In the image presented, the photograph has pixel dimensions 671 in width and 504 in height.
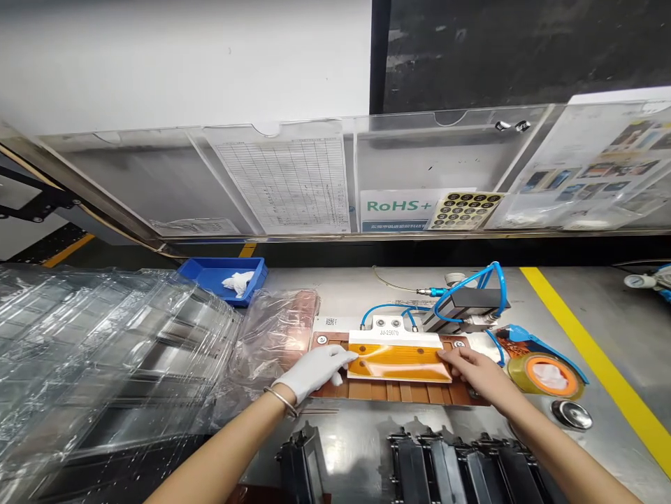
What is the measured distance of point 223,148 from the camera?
36.0 centimetres

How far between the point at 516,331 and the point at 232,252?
6.394ft

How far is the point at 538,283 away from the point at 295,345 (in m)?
0.69

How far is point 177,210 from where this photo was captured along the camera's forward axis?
507 mm

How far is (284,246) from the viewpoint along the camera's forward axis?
67.70 inches

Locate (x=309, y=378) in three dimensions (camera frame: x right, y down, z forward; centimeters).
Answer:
(-3.7, 23.9, 31.4)

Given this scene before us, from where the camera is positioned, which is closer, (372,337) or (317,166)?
(317,166)

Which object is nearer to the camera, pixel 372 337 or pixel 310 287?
pixel 372 337

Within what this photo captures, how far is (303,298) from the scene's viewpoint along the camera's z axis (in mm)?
581

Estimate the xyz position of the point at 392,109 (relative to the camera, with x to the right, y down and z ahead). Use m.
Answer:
(0.082, -0.270, 0.316)

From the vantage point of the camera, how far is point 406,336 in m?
0.41

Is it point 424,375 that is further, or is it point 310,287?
point 310,287

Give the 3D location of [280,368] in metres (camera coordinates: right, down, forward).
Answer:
(-0.107, 0.302, 0.433)

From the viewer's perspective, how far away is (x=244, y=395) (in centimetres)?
38.8

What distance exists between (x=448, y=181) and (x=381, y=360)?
0.43 meters

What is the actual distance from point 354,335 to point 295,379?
14.6 cm

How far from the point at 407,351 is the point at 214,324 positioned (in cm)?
37.5

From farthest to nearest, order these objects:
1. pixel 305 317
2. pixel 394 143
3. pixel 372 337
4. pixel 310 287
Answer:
pixel 310 287, pixel 305 317, pixel 372 337, pixel 394 143

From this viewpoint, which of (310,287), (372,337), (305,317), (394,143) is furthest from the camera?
(310,287)

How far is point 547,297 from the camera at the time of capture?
0.57 meters

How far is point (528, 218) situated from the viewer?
43.4cm

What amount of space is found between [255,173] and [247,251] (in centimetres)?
162.3

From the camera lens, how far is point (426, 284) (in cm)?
60.4
